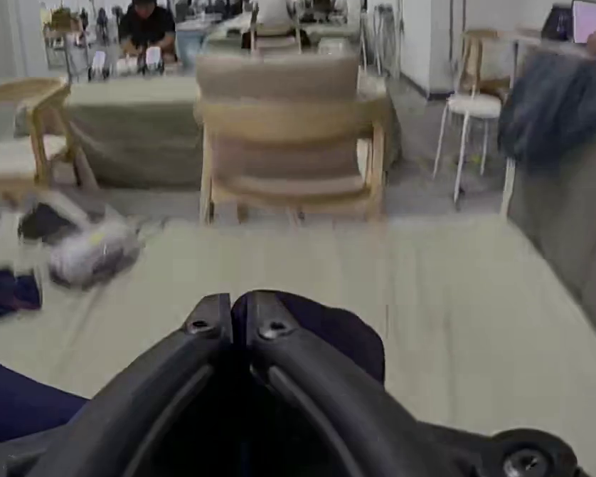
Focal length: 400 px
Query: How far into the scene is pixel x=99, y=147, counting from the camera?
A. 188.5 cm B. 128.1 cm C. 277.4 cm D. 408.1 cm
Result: A
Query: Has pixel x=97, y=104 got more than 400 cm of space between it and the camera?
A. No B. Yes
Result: A
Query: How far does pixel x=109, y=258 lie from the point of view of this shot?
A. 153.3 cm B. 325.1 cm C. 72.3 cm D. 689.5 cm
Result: C
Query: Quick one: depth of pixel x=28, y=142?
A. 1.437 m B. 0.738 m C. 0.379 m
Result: A
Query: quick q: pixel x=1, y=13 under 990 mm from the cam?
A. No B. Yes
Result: A
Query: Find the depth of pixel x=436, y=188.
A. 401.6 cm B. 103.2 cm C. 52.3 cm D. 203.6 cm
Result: D
